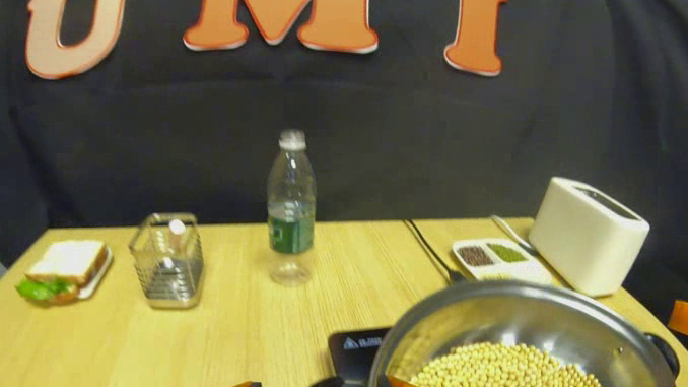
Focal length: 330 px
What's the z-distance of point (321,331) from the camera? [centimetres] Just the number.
35.9

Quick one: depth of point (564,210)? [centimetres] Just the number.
48.0

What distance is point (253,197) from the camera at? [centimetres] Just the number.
70.3

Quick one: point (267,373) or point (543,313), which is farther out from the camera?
point (267,373)

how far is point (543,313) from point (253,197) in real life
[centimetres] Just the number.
61.4

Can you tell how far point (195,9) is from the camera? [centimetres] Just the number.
49.0

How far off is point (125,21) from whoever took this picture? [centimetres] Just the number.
45.4

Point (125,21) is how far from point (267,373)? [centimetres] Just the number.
73.4

